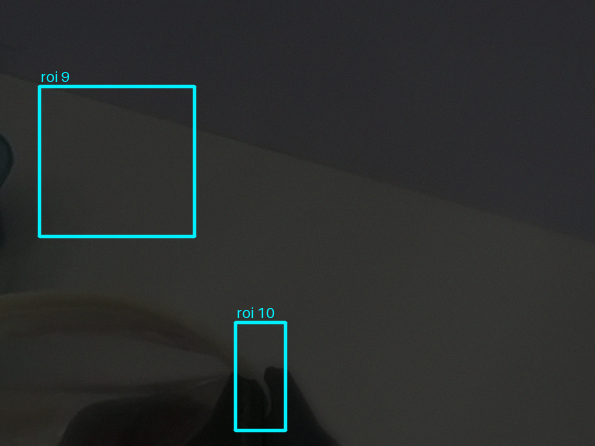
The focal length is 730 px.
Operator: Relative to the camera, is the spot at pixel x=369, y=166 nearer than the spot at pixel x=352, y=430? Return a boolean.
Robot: false
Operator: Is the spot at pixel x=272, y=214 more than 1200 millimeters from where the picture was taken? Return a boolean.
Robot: false
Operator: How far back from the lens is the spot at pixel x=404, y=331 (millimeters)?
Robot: It's about 540 millimeters away.
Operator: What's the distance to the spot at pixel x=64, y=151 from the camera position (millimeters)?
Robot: 767 millimeters from the camera.
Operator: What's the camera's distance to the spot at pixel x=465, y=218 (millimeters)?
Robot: I'd estimate 648 millimeters.
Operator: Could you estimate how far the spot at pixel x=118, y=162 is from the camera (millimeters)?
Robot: About 743 millimeters from the camera.
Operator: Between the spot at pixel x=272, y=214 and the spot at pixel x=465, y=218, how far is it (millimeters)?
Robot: About 171 millimeters, straight-line.
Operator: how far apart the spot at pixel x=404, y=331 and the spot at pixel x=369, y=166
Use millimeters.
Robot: They're about 204 millimeters apart.
